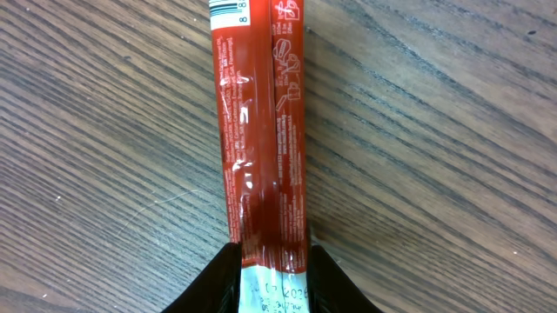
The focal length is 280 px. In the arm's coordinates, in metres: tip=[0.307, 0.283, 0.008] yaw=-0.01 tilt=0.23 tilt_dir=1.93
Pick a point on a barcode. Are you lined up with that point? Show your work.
Barcode: pixel (231, 20)
Where the gripper would land: (275, 259)
Offset right in the image ≈ -0.013 m
Offset up in the image ≈ 0.075 m
Image right, in the arm's axes = (cos(yaw), sin(yaw)) = (cos(-0.01), sin(-0.01)) = (1.000, -0.010)
Image up, in the arm's axes = (-sin(yaw), cos(yaw)) = (0.010, 1.000)
Move = offset right × image right + offset up × image up = -0.013 × (1.000, -0.010) + 0.075 × (0.010, 1.000) = (-0.012, 0.075) m
New position = tip + move = (0.307, 0.283) + (-0.012, 0.075) = (0.295, 0.358) m
Length of the move = √((-0.012)² + 0.075²) = 0.076 m
Lined up (within 0.02 m)? 0.076 ≥ 0.02, so no
